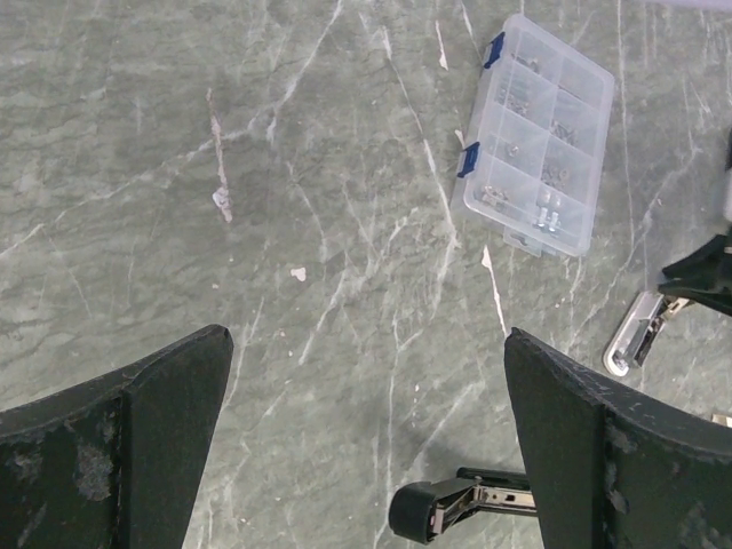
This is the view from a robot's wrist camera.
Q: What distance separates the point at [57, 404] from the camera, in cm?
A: 8.9 cm
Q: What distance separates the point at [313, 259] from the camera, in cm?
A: 39.6 cm
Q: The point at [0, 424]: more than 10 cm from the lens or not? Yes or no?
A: no
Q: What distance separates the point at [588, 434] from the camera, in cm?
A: 8.5 cm
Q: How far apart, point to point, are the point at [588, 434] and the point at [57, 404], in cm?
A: 9.4 cm
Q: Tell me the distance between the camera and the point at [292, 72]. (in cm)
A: 41.2 cm
